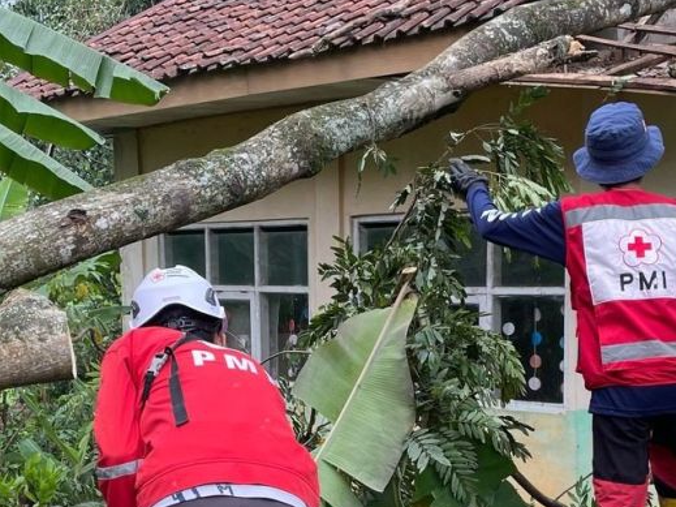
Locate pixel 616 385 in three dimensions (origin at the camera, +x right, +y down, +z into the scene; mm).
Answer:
(1141, 537, 4540)

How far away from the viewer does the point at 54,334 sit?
281cm

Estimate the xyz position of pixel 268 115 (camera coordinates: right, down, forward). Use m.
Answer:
(-0.61, -1.23, 10.32)

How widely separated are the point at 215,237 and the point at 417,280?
239 inches

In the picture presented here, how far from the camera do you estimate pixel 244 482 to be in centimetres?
358

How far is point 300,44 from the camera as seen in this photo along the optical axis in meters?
8.77

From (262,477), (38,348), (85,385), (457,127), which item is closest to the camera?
(38,348)

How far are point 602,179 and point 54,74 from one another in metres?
2.75

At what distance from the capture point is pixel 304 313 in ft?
34.1

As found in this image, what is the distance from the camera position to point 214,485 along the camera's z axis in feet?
11.6

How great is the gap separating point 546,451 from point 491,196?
360cm

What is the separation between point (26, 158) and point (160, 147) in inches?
239

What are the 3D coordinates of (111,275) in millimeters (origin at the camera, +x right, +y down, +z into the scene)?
(-1889, 195, 9600)

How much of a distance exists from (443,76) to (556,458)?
4444 millimetres

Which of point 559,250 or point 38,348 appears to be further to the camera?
point 559,250

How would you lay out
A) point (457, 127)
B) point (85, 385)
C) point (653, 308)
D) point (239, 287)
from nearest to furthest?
point (653, 308)
point (85, 385)
point (457, 127)
point (239, 287)

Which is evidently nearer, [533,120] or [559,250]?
[559,250]

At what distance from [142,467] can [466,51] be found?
7.12 feet

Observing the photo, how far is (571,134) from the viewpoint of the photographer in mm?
8147

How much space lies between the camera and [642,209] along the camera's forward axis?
456 centimetres

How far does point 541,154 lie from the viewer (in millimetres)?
5753

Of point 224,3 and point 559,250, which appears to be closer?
point 559,250

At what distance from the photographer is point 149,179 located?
344cm
